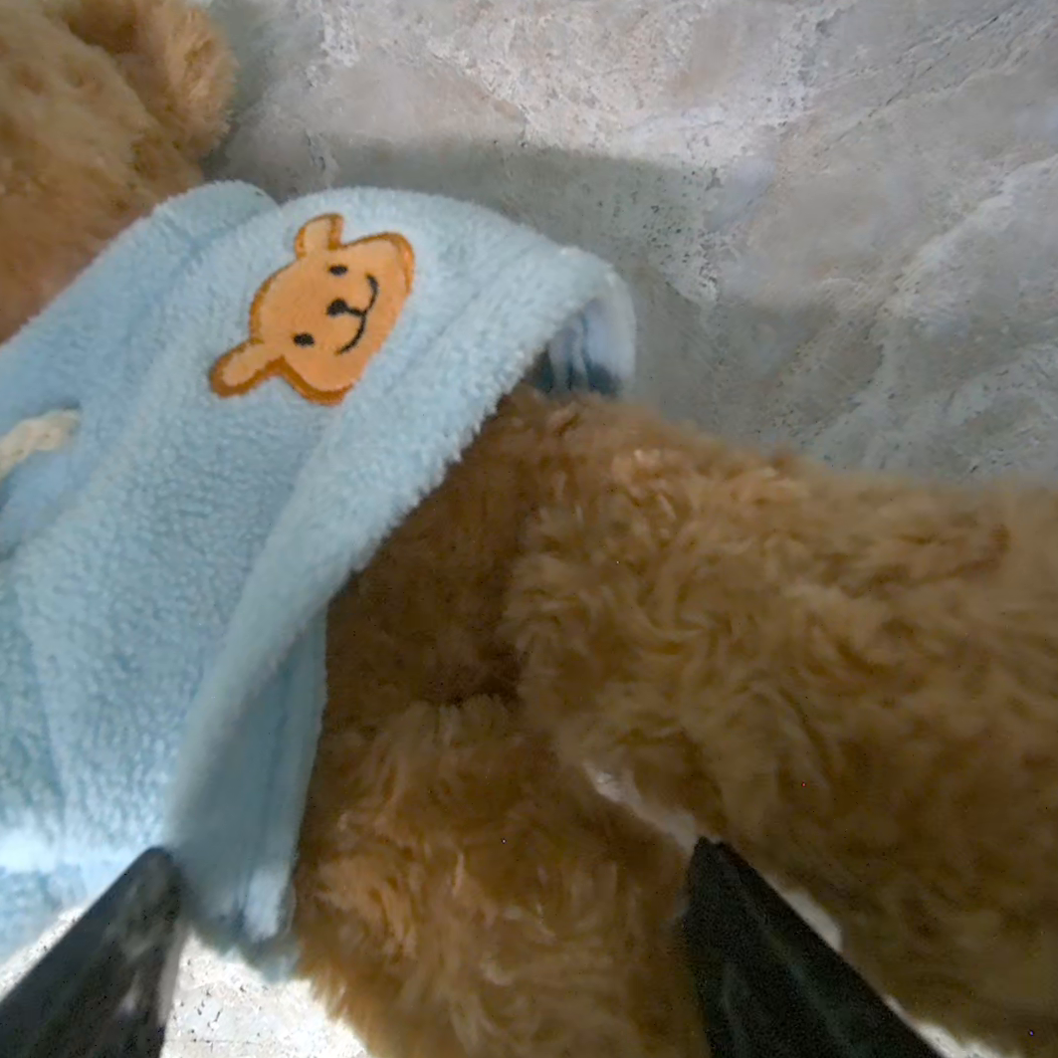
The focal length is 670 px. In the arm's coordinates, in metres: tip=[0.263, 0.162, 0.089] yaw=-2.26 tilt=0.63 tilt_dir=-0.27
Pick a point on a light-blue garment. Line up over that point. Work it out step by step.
Light-blue garment: at (82, 719)
Going straight down, the gripper lands at: (424, 883)
Gap right in the image ≈ -0.047 m
Gap up in the image ≈ 0.022 m
Image right, in the arm's axes = (cos(yaw), sin(yaw)) = (cos(-2.26), sin(-2.26)) = (-0.636, -0.772)
Image up, in the arm's axes = (-sin(yaw), cos(yaw)) = (0.772, -0.636)
Move = gap right · image right + gap up · image up = -0.047 · (-0.636, -0.772) + 0.022 · (0.772, -0.636) = (0.047, 0.022) m
New position = tip + move = (0.263, 0.162) + (0.047, 0.022) = (0.310, 0.184) m
Length of the move = √(0.047² + 0.022²) = 0.052 m
Lined up before moving (within 0.02 m)? 0.052 ≥ 0.02, so no
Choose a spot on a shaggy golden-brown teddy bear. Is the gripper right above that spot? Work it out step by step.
Shaggy golden-brown teddy bear: at (1004, 711)
Going straight down, the gripper lands at: (424, 883)
Gap right in the image ≈ 0.066 m
Gap up in the image ≈ 0.027 m
Image right, in the arm's axes = (cos(yaw), sin(yaw)) = (cos(-2.26), sin(-2.26)) = (-0.636, -0.772)
Image up, in the arm's axes = (-sin(yaw), cos(yaw)) = (0.772, -0.636)
Move = gap right · image right + gap up · image up = 0.066 · (-0.636, -0.772) + 0.027 · (0.772, -0.636) = (-0.021, -0.068) m
New position = tip + move = (0.263, 0.162) + (-0.021, -0.068) = (0.242, 0.094) m
Length of the move = √((-0.021)² + (-0.068)²) = 0.071 m
Lined up (within 0.02 m)? 0.071 ≥ 0.02, so no
